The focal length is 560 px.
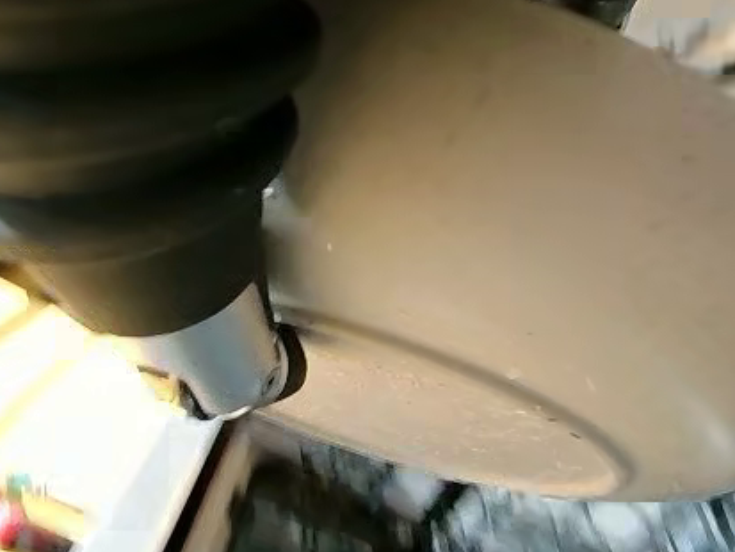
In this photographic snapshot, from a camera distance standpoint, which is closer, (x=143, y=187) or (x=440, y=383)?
(x=143, y=187)

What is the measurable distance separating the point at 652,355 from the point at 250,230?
6.7 centimetres

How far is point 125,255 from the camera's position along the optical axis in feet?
0.213

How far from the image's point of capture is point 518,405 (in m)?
0.105

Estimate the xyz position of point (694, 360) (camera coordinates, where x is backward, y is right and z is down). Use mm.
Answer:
(-94, 55, 14)

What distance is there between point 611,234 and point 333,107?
4.4cm

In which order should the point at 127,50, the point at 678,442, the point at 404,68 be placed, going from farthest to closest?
1. the point at 678,442
2. the point at 404,68
3. the point at 127,50

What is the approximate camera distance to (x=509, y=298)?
3.36 inches

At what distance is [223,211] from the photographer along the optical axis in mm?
65

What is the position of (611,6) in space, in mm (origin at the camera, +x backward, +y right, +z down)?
(-93, 39, -43)

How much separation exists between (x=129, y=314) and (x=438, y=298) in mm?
45

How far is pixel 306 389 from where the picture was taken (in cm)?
15.0

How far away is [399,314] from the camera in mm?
89

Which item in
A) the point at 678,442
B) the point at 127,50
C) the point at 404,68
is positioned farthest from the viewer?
the point at 678,442

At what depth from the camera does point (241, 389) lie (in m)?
0.108

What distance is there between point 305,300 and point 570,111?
1.98 inches

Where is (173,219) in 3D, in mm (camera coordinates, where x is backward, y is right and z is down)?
(-62, -21, -6)

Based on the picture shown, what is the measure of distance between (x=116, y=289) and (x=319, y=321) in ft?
0.117

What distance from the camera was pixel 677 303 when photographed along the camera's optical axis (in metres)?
0.088

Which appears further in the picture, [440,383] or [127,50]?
[440,383]

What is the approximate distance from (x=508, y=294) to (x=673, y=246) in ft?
0.083

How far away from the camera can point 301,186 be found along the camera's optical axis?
0.086m

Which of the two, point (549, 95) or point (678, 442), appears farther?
point (678, 442)
